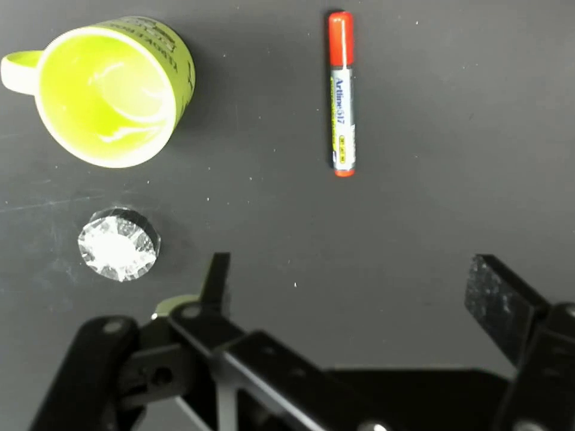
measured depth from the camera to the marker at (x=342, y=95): 0.35 metres
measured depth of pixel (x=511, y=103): 0.38 metres
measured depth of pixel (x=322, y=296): 0.47 metres
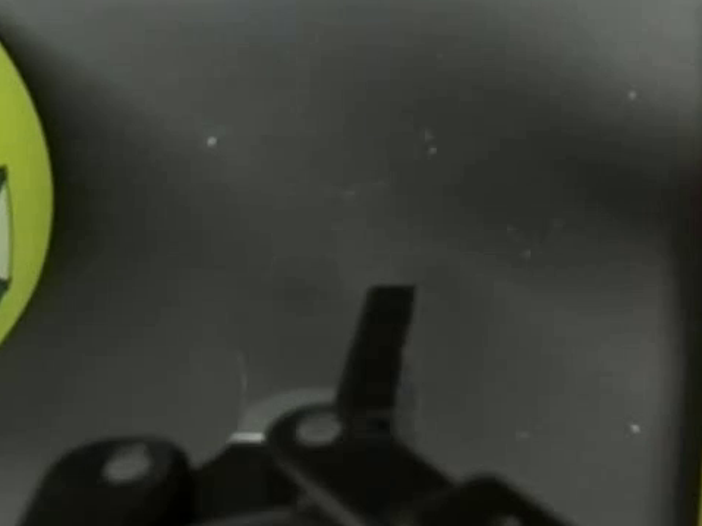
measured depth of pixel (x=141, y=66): 0.17 metres
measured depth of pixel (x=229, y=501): 0.12 metres
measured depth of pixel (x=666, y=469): 0.19 metres
